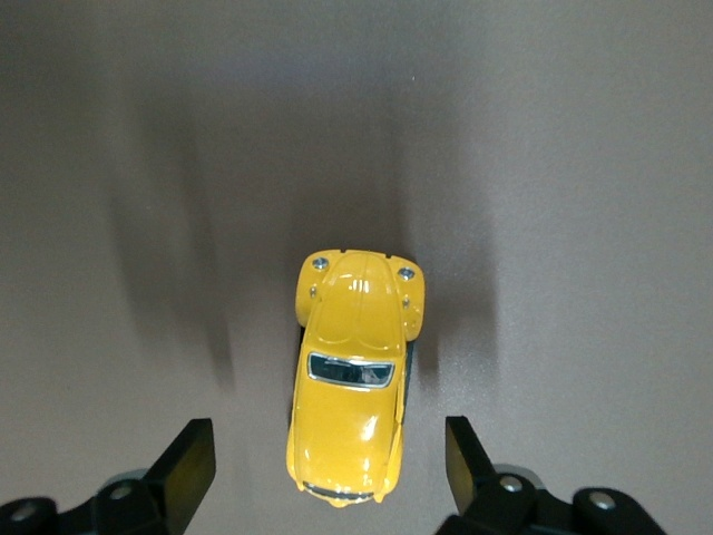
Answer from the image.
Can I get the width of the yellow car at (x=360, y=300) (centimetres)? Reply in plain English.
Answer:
The breadth of the yellow car at (x=360, y=300) is about 3.4 centimetres.
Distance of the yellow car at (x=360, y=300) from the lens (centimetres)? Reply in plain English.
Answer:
The camera sees the yellow car at (x=360, y=300) at a depth of 13.3 centimetres.
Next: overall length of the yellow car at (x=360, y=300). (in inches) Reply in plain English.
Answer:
The span of the yellow car at (x=360, y=300) along its longest direction is 3.3 inches.
